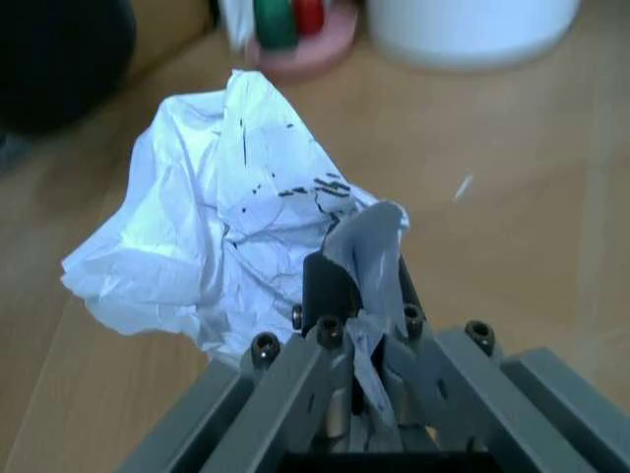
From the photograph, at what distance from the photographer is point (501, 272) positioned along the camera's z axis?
28.0 centimetres

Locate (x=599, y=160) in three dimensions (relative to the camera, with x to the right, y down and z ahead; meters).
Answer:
(0.313, -0.065, 0.339)

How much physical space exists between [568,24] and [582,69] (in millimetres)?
90

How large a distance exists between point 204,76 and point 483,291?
609 millimetres

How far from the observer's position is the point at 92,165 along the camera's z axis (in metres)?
0.52

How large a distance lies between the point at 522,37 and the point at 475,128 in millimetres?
153

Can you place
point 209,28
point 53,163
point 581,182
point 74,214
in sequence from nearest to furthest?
point 581,182, point 74,214, point 53,163, point 209,28

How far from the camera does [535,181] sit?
1.103 feet

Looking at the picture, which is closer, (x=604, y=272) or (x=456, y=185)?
(x=604, y=272)

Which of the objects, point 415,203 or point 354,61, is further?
point 354,61

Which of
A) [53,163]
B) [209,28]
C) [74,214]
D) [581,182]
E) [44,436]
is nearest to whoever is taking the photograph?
[44,436]

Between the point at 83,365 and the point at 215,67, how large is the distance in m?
0.53

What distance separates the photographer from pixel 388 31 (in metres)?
0.53

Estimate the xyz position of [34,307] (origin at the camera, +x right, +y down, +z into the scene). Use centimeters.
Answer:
(-30.8, 5.7, 34.8)

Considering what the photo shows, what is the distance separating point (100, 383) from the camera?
0.919 feet

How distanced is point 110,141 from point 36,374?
1.190 feet

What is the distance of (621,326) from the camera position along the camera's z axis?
0.777 feet

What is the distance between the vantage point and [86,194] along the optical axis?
469 mm

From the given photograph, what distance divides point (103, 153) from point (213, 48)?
1.080 feet

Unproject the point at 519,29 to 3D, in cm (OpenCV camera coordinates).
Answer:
(29.6, -22.5, 44.6)

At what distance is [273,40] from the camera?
582 mm

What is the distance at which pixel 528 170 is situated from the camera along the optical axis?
1.138ft

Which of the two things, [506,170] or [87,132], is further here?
[87,132]
